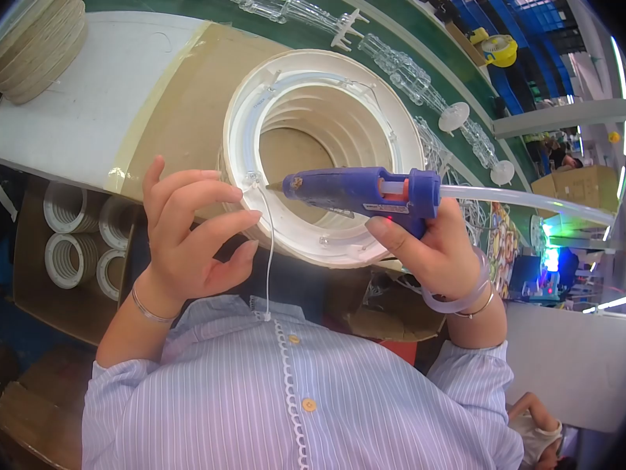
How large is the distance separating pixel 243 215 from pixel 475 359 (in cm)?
30.1

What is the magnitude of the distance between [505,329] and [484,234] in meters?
0.536

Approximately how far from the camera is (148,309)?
177 mm

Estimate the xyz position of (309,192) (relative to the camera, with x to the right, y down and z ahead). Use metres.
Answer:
(-0.002, -0.028, 0.160)

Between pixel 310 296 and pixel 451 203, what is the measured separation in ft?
1.598

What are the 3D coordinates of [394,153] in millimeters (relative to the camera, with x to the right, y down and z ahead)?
(96, -95, 262)

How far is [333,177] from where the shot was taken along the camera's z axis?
145 mm

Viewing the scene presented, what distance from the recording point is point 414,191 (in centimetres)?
12.0

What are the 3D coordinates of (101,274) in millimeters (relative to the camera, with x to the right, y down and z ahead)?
(-862, 159, 695)

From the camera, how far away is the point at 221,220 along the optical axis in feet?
0.458

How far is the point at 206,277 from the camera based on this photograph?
170 mm

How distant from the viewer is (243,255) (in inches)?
6.40

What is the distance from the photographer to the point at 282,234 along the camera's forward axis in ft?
0.698

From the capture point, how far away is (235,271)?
6.47 inches

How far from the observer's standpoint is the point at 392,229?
153 millimetres
